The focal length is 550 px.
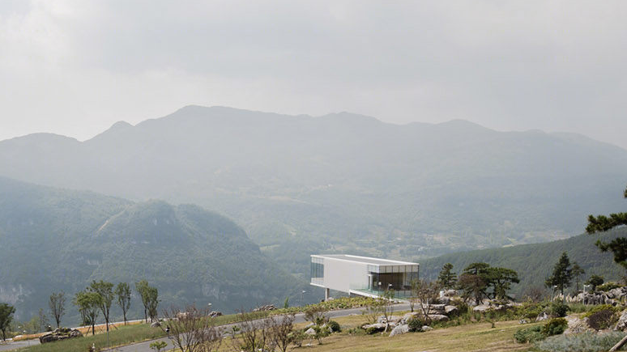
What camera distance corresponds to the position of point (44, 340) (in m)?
66.5

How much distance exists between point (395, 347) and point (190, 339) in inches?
486

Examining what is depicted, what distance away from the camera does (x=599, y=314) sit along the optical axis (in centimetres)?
2954

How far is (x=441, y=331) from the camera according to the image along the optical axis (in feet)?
132

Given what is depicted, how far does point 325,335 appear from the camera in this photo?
4678cm

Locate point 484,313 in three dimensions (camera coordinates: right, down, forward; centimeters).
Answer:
(1297, 1146, 4827)

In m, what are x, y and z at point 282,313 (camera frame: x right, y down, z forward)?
(-3.81, 15.84, 62.56)

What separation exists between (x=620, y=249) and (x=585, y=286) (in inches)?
2693

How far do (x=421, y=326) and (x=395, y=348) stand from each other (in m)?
10.7

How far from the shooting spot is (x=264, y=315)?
54057mm

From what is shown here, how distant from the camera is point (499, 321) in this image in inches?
1681

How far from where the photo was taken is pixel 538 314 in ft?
141

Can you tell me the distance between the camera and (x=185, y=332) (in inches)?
1406

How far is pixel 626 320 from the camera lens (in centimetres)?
2404

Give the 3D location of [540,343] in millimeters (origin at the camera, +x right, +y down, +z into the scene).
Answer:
(8283, 6651, 23453)

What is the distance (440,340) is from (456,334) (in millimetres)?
2552
